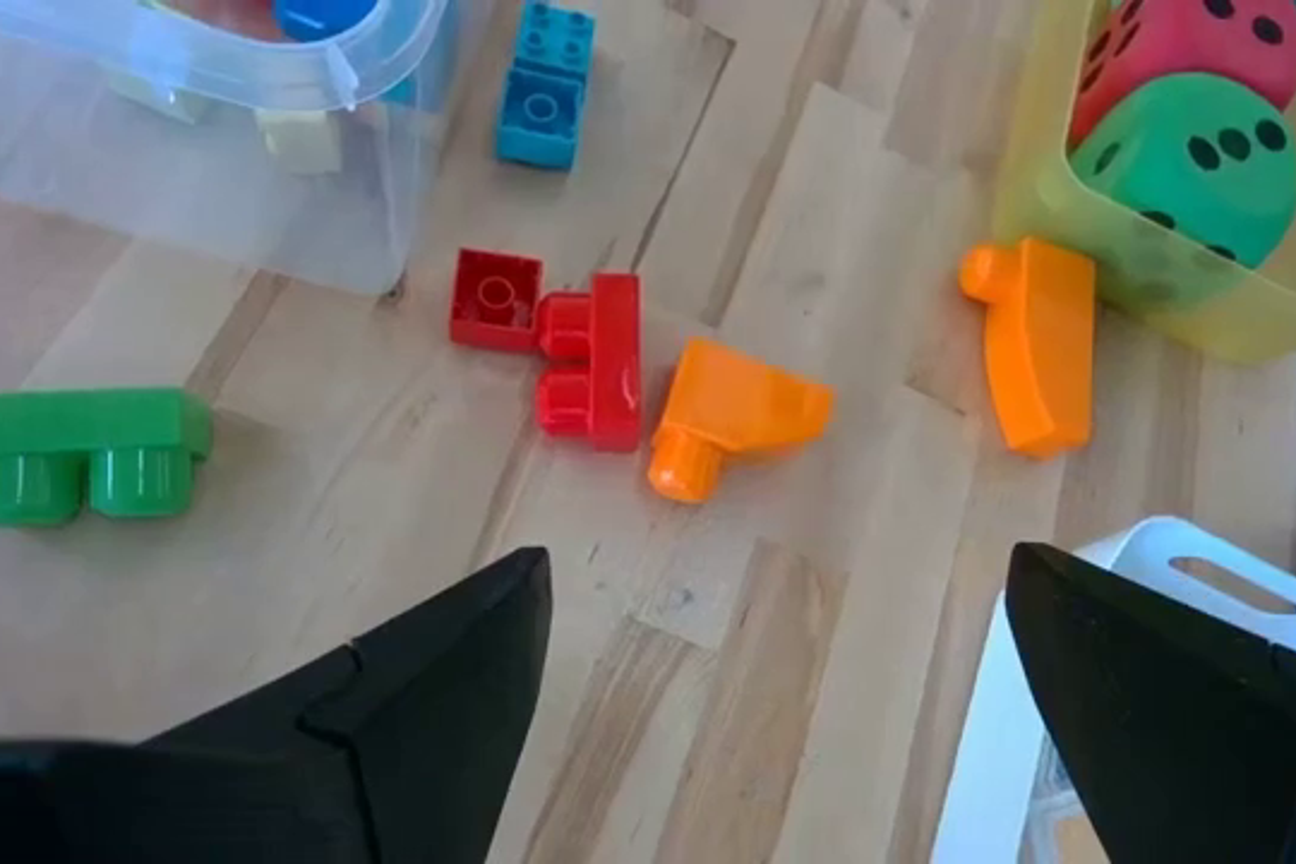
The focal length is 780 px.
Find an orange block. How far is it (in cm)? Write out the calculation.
Pixel: (1030, 279)
Endpoints: (1022, 451), (1029, 238)
Size in pixels = sqrt((1029 - 1022)**2 + (451 - 238)**2) = 213 px
True size ~ 10.0 cm
Distance from the camera = focal length * true size / size in pixels = 780 * 10.0 / 213 = 36.6 cm
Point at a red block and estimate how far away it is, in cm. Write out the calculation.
Pixel: (498, 284)
Endpoints: (491, 349), (502, 256)
Size in pixels = sqrt((502 - 491)**2 + (349 - 256)**2) = 94 px
True size ~ 3.6 cm
Distance from the camera = focal length * true size / size in pixels = 780 * 3.6 / 94 = 29.9 cm
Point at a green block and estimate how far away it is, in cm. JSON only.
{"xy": [123, 435], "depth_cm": 24.2}
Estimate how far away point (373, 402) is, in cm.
29.3
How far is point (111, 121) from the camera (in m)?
0.294
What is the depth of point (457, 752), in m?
0.077
